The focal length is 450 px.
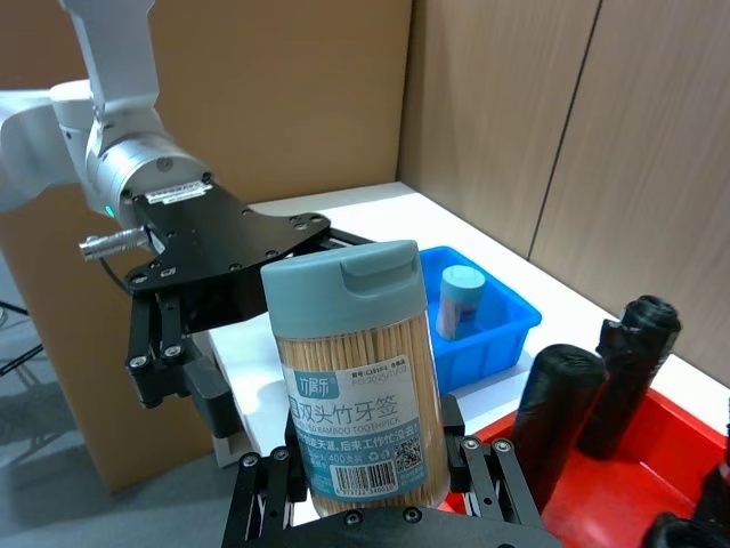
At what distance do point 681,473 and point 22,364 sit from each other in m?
1.553

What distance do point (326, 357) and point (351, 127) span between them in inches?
31.72

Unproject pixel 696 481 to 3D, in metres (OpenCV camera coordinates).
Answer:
(0.277, 0.172, 0.370)

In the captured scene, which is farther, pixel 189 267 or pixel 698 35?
pixel 698 35

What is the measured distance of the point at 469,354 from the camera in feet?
1.491

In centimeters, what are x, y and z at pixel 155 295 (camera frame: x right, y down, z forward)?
(-7.6, 0.8, 16.5)

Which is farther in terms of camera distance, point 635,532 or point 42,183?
point 635,532

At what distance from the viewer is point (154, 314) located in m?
0.160

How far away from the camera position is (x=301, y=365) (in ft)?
0.384

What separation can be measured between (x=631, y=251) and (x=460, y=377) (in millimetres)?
293

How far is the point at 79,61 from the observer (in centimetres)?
58.9

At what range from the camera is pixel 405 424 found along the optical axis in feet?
0.386

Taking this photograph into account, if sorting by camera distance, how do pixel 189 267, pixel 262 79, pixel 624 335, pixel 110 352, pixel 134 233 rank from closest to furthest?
1. pixel 189 267
2. pixel 134 233
3. pixel 624 335
4. pixel 262 79
5. pixel 110 352

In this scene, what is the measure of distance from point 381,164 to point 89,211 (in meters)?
0.541

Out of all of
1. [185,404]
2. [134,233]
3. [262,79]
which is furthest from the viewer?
[185,404]

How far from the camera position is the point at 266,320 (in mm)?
565

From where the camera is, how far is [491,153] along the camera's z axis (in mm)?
735

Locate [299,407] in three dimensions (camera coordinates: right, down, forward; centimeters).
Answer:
(-1.7, 3.6, 12.2)

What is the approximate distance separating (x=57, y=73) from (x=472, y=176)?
24.94 inches

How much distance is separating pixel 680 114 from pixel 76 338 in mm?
936

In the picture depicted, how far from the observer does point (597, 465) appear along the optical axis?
404mm

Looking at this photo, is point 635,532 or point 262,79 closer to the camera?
point 635,532

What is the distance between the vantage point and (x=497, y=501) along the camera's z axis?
0.400 ft
